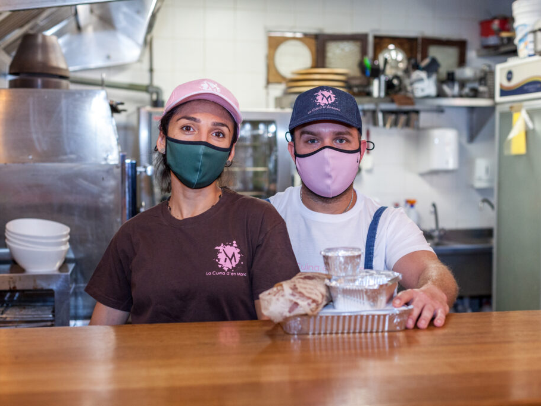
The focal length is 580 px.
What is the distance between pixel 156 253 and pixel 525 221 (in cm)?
325

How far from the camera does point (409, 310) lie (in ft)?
3.78

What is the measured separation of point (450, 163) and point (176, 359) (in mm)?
4212

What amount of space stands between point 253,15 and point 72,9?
1630mm

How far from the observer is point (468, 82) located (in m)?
4.84

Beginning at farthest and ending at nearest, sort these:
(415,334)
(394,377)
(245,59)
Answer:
(245,59)
(415,334)
(394,377)

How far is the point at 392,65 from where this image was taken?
4.67m

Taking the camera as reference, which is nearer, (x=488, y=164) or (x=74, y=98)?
(x=74, y=98)

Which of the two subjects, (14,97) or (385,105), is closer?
(14,97)

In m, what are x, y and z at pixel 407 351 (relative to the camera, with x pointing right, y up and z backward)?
(0.24, -0.26, -1.02)

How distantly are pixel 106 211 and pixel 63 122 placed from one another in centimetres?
47

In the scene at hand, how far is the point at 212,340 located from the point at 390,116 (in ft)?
13.1

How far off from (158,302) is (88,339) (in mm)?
388

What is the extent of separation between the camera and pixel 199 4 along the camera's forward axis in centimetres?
466

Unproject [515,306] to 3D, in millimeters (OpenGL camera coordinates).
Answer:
(1741, -737, -4138)

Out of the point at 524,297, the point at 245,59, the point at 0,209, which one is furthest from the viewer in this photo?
the point at 245,59

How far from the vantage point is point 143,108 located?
4.05 m

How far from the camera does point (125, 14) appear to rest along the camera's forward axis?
11.9 ft

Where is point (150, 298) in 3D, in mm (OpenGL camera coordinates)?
(-309, -245, -1496)

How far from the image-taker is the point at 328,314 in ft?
3.64

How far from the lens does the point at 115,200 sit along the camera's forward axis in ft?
9.14

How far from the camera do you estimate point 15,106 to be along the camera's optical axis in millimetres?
2744
